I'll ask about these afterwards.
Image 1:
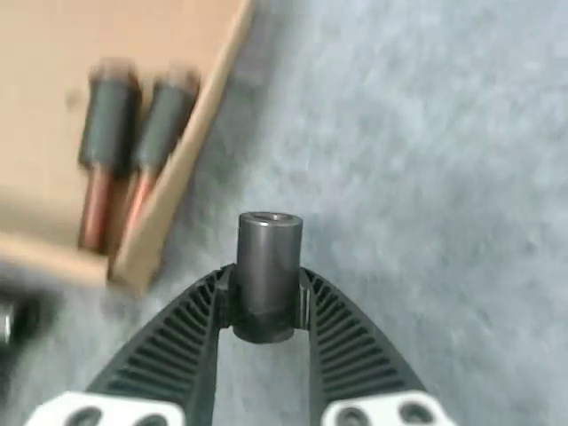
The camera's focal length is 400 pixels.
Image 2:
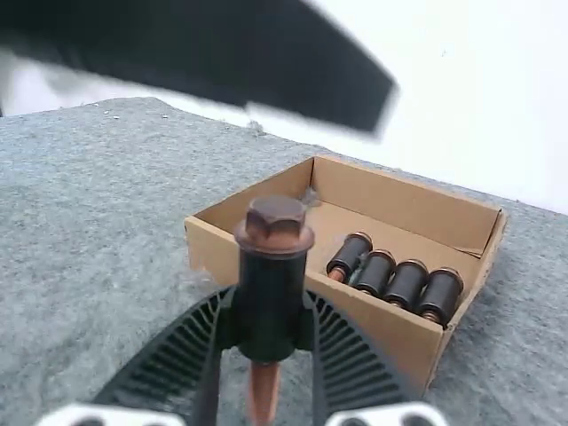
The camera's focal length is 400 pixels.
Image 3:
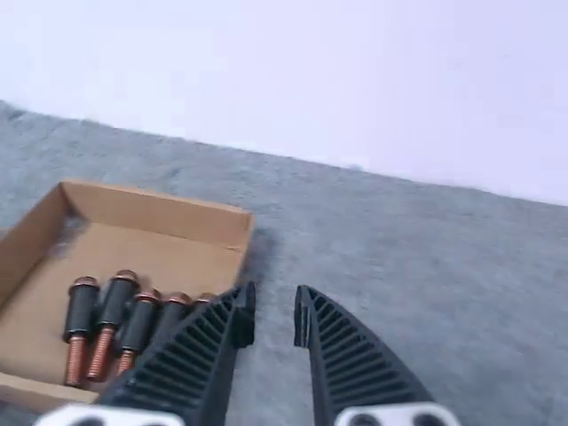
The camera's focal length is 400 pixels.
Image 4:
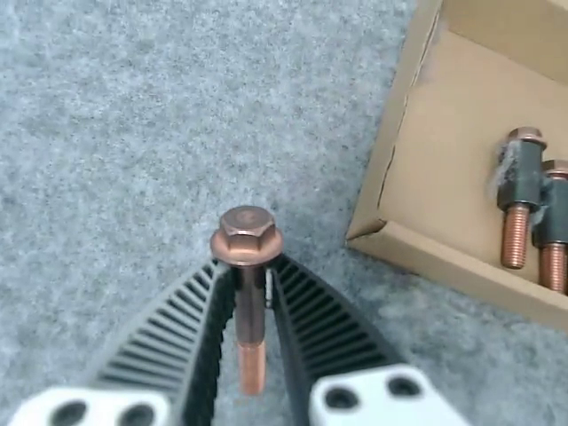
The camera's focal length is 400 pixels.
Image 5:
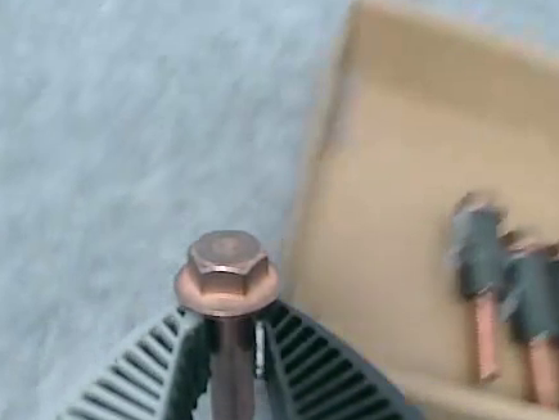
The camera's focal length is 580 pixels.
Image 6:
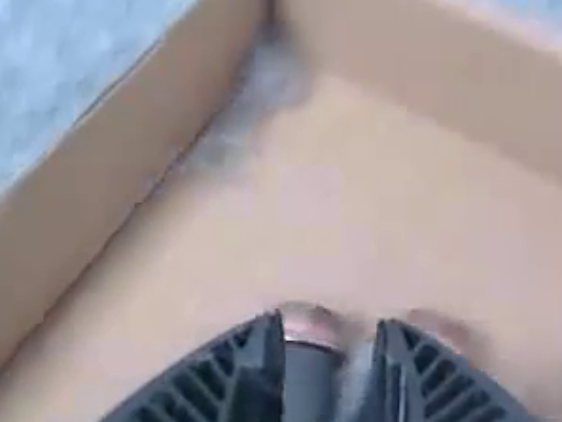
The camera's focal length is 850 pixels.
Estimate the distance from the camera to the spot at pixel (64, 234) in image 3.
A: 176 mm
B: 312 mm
B: 312 mm
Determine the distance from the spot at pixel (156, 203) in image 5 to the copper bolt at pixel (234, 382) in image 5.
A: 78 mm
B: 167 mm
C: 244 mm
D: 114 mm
D: 114 mm
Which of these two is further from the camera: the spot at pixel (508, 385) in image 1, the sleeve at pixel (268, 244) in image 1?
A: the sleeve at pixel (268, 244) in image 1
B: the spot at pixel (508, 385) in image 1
B: the spot at pixel (508, 385) in image 1
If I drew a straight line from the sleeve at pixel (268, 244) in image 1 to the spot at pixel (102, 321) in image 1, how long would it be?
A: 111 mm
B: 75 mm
B: 75 mm
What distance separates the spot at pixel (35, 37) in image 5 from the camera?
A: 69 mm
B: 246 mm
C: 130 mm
B: 246 mm
